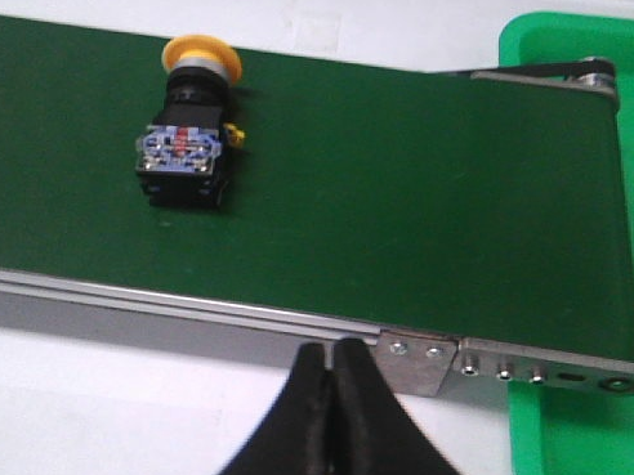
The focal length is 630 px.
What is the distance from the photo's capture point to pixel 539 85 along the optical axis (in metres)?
0.338

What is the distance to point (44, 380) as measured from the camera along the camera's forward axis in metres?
0.322

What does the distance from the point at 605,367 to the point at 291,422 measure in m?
0.213

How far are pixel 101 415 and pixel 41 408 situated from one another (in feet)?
0.095

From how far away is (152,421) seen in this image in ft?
1.030

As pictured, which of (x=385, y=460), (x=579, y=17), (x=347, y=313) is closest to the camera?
(x=385, y=460)

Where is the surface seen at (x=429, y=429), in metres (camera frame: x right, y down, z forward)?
(0.055, 0.094, 0.315)

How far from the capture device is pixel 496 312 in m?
0.270

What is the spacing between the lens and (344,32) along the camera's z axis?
456 mm

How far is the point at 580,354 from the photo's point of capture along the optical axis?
261mm

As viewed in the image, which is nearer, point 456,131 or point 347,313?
point 347,313

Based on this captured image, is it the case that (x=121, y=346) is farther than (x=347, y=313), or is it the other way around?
(x=121, y=346)

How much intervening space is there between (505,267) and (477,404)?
81mm

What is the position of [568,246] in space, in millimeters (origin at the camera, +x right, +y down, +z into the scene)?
(115, 4, 288)

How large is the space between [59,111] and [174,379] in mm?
146

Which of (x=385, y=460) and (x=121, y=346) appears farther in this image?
(x=121, y=346)

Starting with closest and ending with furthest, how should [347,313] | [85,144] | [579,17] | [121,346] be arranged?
[347,313] < [85,144] < [121,346] < [579,17]

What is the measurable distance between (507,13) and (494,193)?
0.231 m

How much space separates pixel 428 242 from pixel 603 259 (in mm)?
79

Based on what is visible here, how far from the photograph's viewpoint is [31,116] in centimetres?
31.8

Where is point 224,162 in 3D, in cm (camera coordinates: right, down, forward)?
(-4.3, -3.5, 29.4)

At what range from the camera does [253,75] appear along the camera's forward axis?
1.105ft

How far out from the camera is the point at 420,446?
0.258ft
